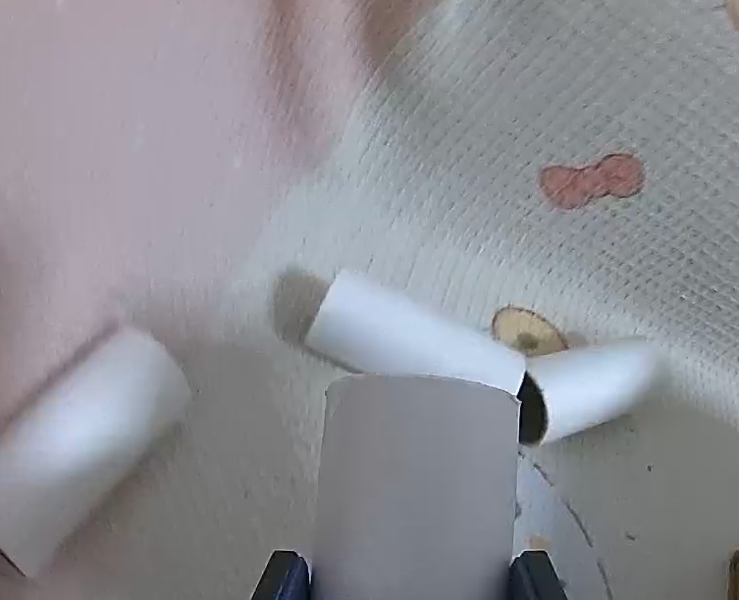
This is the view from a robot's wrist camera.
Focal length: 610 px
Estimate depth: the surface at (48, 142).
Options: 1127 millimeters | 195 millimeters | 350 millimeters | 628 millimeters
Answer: 195 millimeters
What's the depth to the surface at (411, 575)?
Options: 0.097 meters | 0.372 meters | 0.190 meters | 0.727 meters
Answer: 0.097 meters
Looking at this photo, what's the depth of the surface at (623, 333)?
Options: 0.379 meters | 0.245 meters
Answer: 0.379 meters
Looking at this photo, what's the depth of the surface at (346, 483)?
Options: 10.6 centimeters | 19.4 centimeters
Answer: 10.6 centimeters
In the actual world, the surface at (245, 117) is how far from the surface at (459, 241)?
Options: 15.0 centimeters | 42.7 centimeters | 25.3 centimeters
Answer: 15.0 centimeters
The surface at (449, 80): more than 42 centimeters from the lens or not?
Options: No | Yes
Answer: No
